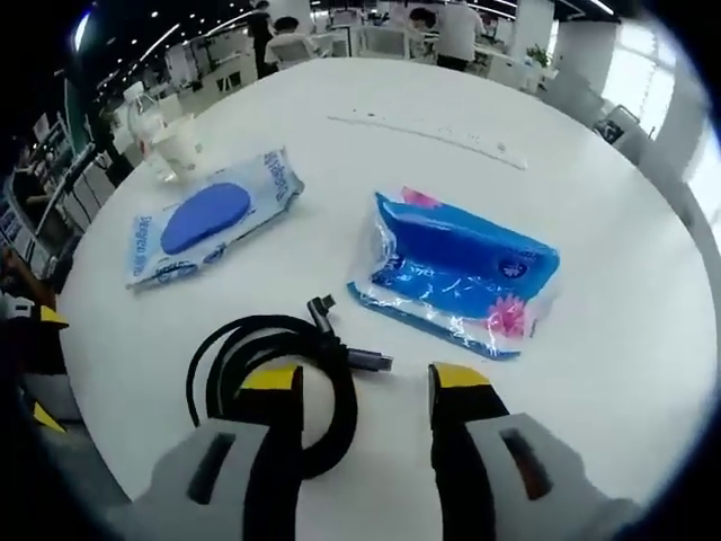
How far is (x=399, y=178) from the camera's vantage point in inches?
8.91

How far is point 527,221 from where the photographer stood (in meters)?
0.20

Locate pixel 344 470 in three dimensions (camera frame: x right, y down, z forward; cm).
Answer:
(-1.2, 12.0, 10.2)

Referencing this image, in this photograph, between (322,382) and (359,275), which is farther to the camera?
(359,275)

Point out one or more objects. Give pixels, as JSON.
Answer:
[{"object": "white counter", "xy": [632, 293]}, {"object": "coiled black cable", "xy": [347, 397]}]

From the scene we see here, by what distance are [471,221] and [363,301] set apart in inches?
3.51

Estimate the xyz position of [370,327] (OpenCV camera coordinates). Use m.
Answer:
(0.004, 0.039, 0.151)

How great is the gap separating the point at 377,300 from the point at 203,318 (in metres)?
0.14

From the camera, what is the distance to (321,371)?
136 mm

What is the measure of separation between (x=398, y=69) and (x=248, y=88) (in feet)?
1.48

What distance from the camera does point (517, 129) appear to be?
12.51 inches

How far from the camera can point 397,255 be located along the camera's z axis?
0.542 ft

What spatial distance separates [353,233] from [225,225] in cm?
12.1

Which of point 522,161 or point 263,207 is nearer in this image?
point 263,207

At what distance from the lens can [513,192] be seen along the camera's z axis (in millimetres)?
219

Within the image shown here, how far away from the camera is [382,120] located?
302 millimetres

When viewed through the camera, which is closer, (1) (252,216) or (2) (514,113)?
(1) (252,216)

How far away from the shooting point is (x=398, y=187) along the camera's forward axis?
0.719 feet
